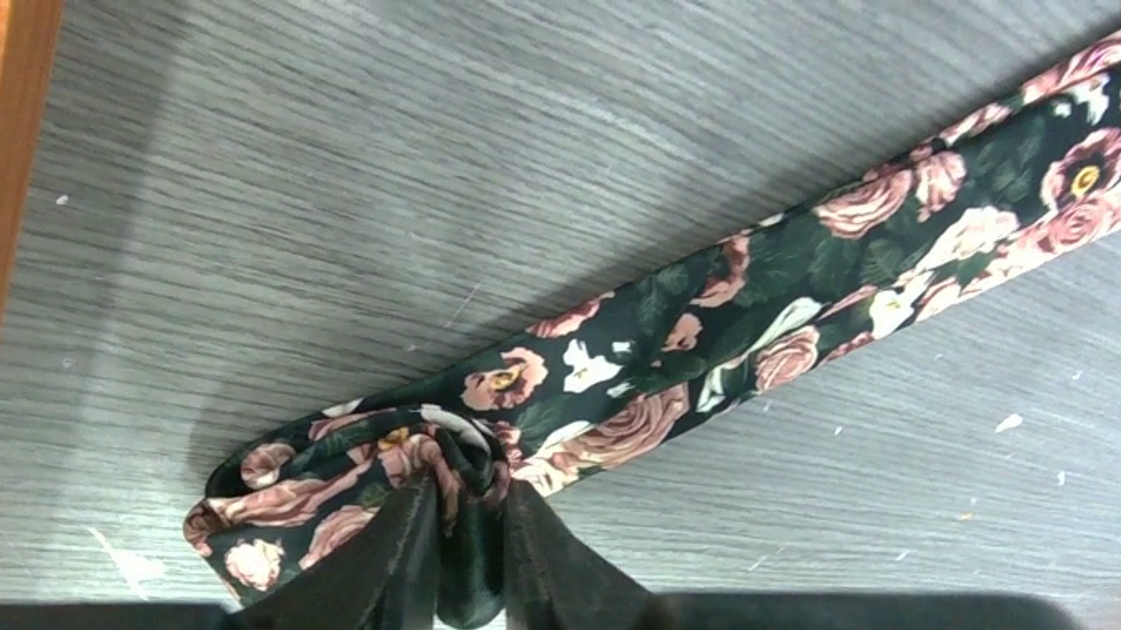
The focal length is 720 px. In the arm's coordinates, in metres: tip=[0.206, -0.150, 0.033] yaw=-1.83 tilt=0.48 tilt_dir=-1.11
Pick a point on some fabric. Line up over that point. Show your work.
Fabric: at (1053, 167)
Going straight down, the gripper lands at: (466, 489)
Offset right in the picture ≈ 0.154 m
Offset up in the picture ≈ 0.051 m
Picture right, in the arm's axes = (cos(yaw), sin(yaw)) = (cos(-1.83), sin(-1.83)) = (-0.256, -0.967)
Picture up, in the arm's axes = (-sin(yaw), cos(yaw)) = (0.967, -0.256)
Move = offset right × picture right + offset up × picture up = 0.154 × (-0.256, -0.967) + 0.051 × (0.967, -0.256) = (0.010, -0.162) m
New position = tip + move = (0.206, -0.150) + (0.010, -0.162) = (0.216, -0.312) m
Distance to move = √(0.010² + (-0.162)²) = 0.162 m
Lined up already (within 0.02 m)? 0.162 ≥ 0.02, so no
